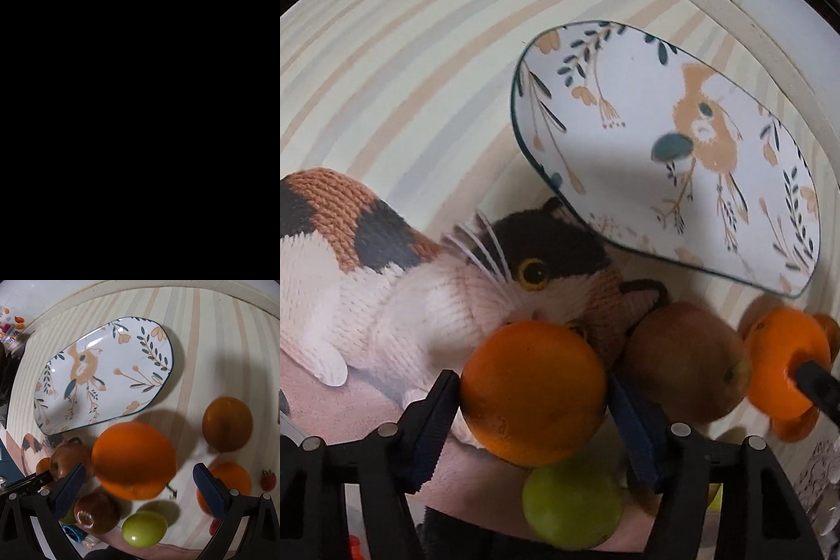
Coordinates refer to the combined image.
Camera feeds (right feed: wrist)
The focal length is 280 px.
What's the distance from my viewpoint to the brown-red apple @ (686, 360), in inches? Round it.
4in
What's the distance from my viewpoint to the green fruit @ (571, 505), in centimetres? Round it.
10cm
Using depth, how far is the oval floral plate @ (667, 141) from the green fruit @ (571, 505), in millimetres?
211mm
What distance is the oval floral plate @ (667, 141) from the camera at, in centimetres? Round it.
15cm
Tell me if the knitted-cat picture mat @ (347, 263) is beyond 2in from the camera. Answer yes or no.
yes
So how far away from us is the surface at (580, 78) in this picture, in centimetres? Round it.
14cm
